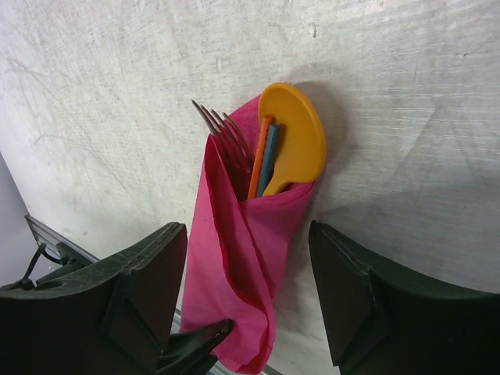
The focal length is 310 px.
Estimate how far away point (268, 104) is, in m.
0.128
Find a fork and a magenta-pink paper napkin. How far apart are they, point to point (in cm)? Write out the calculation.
Fork: pixel (237, 150), depth ≈ 15.1 cm
Magenta-pink paper napkin: pixel (240, 237), depth ≈ 15.5 cm
Offset in the image plane ≈ 4.4 cm
Depth offset = 15.5 − 15.1 = 0.4 cm
Distance = √(offset in the image plane² + depth offset²) = √(4.4² + 0.4²) = 4.4 cm
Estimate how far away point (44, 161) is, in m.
0.426
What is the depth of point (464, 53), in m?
0.090
